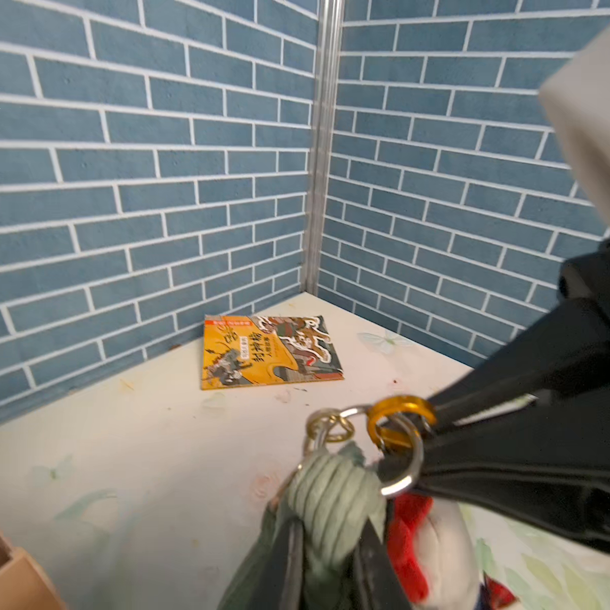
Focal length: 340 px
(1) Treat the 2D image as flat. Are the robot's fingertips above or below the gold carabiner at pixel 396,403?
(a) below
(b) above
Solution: (a) below
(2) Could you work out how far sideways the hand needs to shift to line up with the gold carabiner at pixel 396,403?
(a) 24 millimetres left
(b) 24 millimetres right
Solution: (b) 24 millimetres right
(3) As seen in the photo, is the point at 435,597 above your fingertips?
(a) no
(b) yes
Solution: (a) no
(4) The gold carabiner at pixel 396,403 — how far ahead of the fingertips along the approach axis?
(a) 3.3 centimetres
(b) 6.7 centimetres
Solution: (a) 3.3 centimetres
